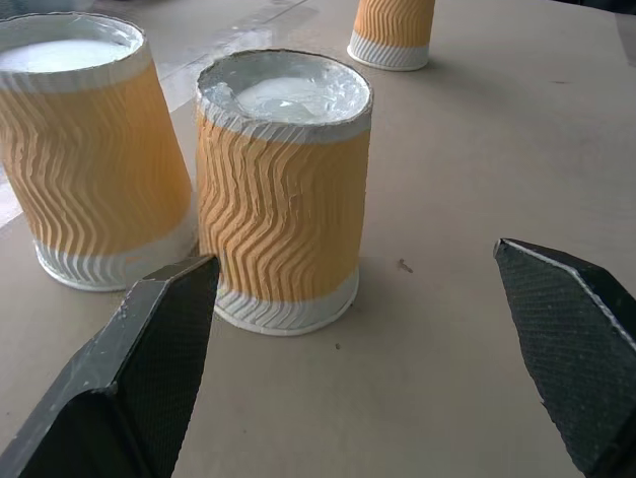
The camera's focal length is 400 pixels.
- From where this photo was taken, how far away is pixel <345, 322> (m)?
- 0.159 m, roughly.
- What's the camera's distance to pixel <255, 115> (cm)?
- That's 11.1 cm.
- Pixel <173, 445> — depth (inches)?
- Around 2.8 in.
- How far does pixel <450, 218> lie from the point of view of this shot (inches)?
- I'd say 8.3 in.
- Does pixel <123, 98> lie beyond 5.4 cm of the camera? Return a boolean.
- True
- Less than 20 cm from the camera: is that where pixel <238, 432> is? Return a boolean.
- True
